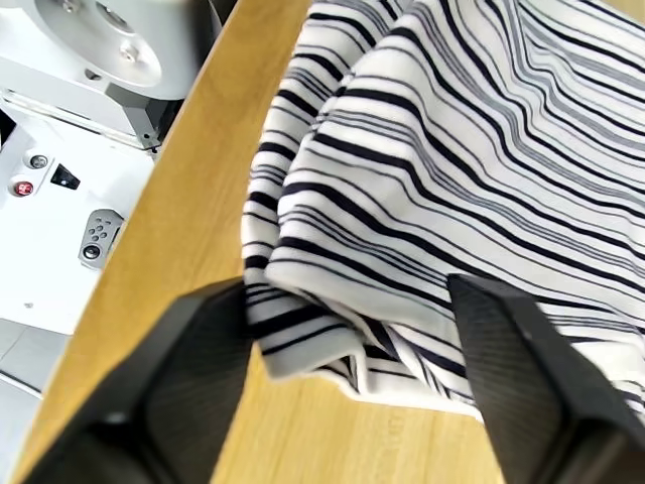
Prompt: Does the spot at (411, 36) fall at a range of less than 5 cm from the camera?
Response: No

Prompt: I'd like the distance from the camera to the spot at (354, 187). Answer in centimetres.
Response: 10.6

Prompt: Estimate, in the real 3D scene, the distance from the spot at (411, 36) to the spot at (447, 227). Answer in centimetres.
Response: 7.9

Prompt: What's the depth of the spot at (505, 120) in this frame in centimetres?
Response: 14.5

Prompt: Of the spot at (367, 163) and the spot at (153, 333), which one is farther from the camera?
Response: spot at (367, 163)

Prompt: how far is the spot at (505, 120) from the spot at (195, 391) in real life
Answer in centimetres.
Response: 16.6

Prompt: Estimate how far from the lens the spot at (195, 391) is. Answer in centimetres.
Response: 6.5

